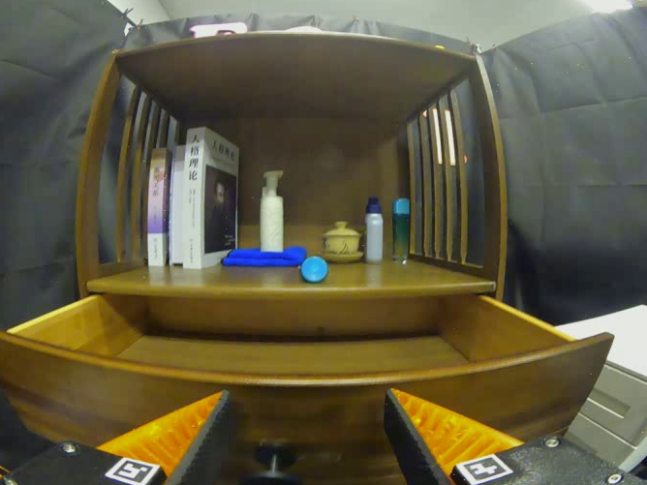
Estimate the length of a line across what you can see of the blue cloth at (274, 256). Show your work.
True size ≈ 13.7 cm
Opposite edges: (227, 256), (306, 256)
Size in the image = 306 − 227 = 79 px
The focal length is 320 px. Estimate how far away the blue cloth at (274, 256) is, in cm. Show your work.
Depth = focal length × true size ÷ size in the image = 320 × 13.7 ÷ 79 = 55.5 cm
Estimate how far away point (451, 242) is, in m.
0.497
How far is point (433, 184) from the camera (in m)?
0.546
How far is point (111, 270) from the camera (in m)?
0.396
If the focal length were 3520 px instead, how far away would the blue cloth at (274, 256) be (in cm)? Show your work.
Depth = focal length × true size ÷ size in the image = 3520 × 13.7 ÷ 79 = 610.4 cm
